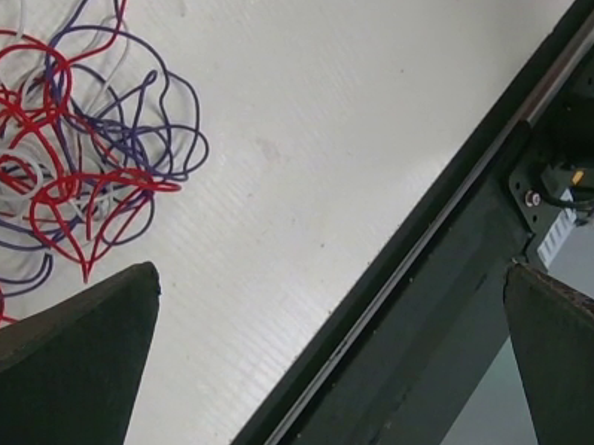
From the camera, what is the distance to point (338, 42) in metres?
0.373

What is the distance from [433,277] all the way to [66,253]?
0.907ft

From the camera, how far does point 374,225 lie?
0.410 meters

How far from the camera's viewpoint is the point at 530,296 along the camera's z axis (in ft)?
0.415

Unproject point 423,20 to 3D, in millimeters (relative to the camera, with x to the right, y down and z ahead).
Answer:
(91, -145, 411)

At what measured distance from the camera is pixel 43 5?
0.278 metres

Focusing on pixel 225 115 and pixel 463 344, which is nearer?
pixel 225 115

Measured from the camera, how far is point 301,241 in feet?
1.236

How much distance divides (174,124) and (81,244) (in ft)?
0.260

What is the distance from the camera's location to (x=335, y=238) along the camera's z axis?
39.1 cm

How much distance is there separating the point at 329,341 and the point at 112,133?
199mm

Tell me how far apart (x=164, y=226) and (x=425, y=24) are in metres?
0.236

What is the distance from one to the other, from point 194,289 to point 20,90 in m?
0.137

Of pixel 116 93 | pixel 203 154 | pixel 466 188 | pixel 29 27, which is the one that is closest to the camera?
pixel 29 27

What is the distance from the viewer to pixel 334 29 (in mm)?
370

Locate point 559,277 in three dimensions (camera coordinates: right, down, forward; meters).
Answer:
(0.251, 0.053, 0.545)

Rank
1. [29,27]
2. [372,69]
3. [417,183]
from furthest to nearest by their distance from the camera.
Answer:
[417,183], [372,69], [29,27]

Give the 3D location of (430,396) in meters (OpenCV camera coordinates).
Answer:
(0.106, 0.137, 0.456)

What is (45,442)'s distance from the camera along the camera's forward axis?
0.314 feet

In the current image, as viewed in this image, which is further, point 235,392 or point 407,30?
point 407,30

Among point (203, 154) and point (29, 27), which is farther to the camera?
point (203, 154)

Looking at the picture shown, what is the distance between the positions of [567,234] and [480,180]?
0.143 m

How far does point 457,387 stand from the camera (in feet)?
1.554
